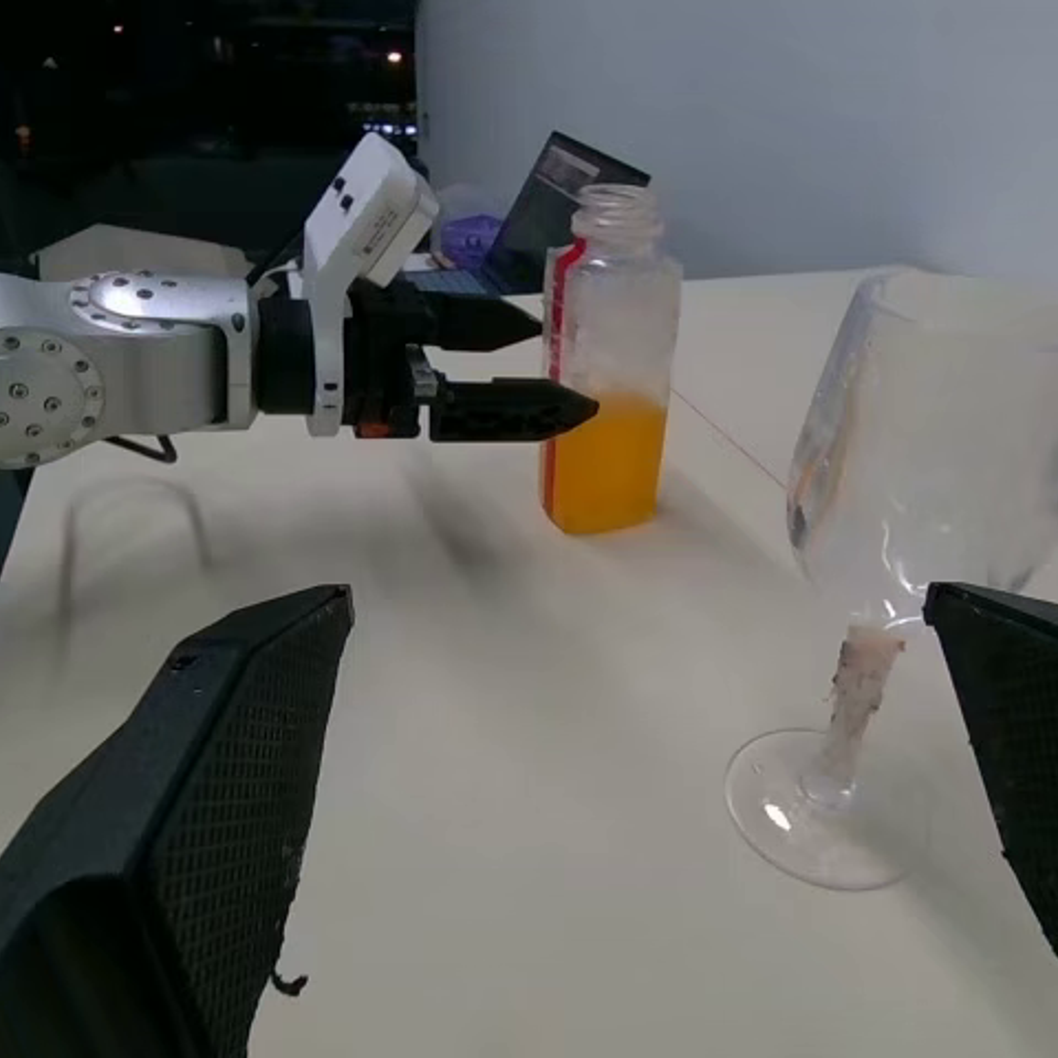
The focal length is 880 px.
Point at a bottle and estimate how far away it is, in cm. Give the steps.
Pixel: (616, 331)
Edge pixels: (601, 531), (619, 185)
Size in pixels = √((619 − 601)² + (531 − 185)²) = 346 px
Physical size ≈ 15.9 cm
Distance from the camera = focal length × physical size ÷ size in pixels = 880 × 15.9 ÷ 346 = 40.4 cm
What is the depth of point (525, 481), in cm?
46.8
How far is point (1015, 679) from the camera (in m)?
0.085
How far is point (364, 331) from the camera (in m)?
0.345
